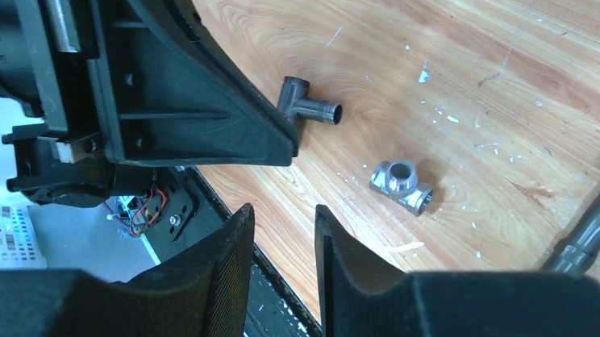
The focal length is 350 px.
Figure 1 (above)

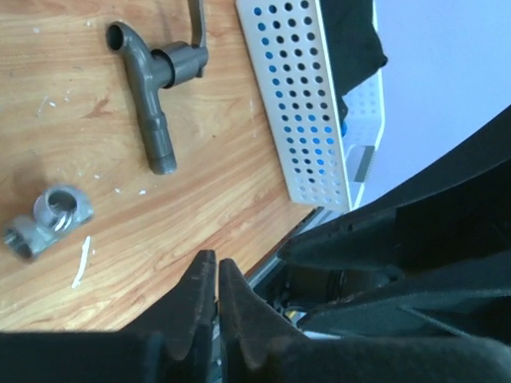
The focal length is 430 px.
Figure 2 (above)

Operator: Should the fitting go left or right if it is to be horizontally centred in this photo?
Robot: right
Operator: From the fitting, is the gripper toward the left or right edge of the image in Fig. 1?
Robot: left
